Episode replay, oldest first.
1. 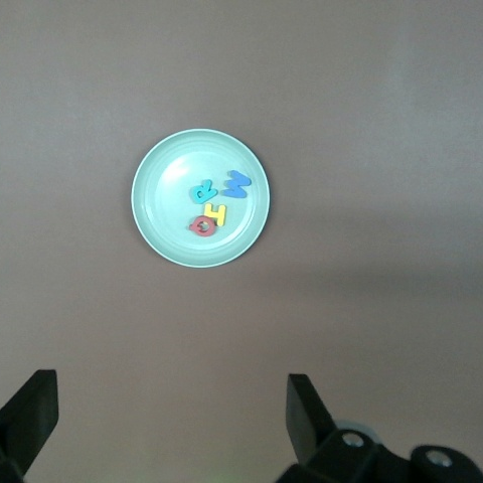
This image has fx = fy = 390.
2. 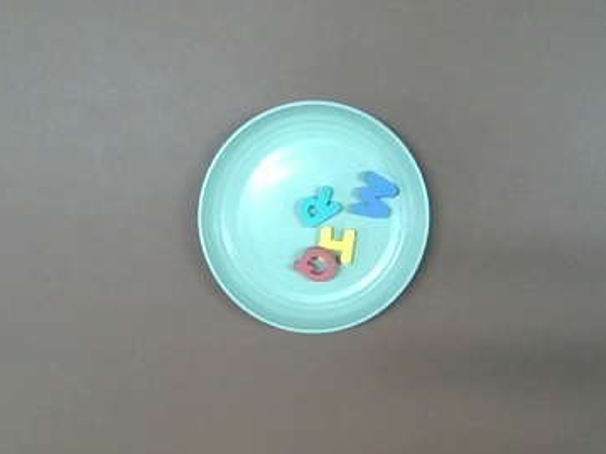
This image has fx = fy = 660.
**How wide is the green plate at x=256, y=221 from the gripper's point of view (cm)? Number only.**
20.0

